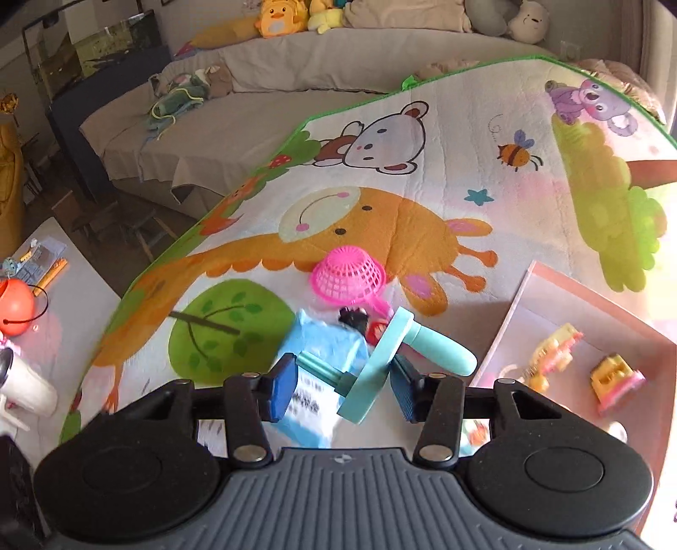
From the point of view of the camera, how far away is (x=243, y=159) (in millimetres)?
808

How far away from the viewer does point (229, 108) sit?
1148 mm

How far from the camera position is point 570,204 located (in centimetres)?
35.5

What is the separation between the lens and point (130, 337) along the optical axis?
35.0cm

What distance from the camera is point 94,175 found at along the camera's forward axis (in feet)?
5.047

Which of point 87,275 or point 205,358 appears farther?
point 87,275

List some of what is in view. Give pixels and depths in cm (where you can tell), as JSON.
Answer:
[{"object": "pink box", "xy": [503, 321]}, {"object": "teal plastic toy", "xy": [381, 359], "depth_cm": 12.9}, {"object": "pink basket", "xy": [348, 275], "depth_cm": 31.7}, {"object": "mat", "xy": [444, 177], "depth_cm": 49.6}]

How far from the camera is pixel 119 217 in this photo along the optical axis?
1.200 meters

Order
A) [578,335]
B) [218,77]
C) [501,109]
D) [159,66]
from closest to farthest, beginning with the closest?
[578,335], [501,109], [218,77], [159,66]

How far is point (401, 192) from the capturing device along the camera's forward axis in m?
0.473

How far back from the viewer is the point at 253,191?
0.605 m

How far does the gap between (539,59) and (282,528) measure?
2.323ft

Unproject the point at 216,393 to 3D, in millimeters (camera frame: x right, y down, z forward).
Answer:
(-38, 33, 86)

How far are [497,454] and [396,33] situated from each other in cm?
122.5

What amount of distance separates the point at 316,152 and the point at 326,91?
67.1cm

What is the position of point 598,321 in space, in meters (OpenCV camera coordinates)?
(0.247, 0.035, 0.230)

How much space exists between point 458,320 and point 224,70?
1646 mm
